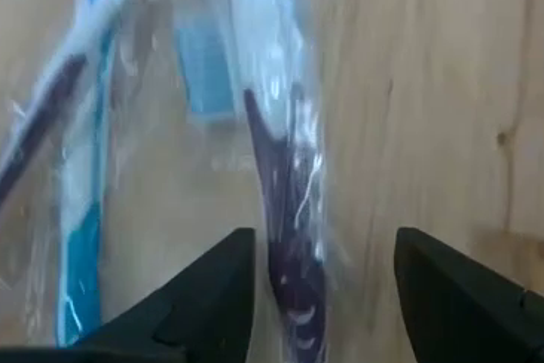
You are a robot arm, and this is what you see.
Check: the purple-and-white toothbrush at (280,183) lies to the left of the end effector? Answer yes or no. yes
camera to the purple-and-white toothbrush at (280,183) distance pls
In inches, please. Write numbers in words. five inches
